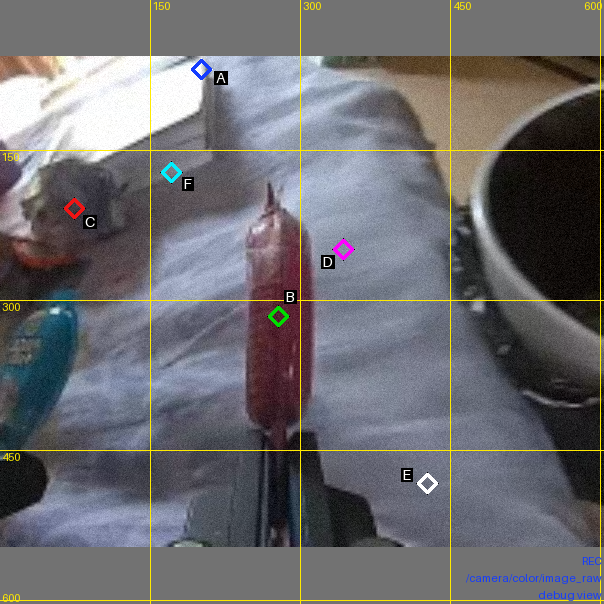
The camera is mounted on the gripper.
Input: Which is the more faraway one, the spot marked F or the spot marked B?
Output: the spot marked F
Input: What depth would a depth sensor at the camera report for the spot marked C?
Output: 34.1 cm
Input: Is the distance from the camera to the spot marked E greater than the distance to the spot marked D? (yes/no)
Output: no
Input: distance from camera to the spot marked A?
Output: 45.0 cm
